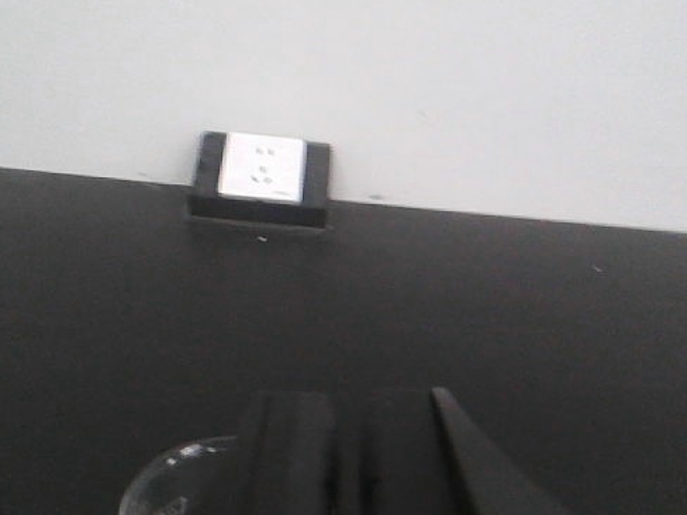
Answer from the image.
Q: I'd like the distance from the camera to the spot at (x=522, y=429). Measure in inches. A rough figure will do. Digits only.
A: 18
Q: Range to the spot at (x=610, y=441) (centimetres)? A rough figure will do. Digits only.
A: 46
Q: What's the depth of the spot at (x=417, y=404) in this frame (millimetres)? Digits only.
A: 112
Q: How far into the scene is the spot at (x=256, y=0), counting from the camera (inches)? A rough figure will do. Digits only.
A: 28
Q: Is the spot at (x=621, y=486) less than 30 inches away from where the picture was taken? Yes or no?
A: yes
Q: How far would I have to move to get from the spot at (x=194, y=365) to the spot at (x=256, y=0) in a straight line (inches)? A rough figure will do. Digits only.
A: 16
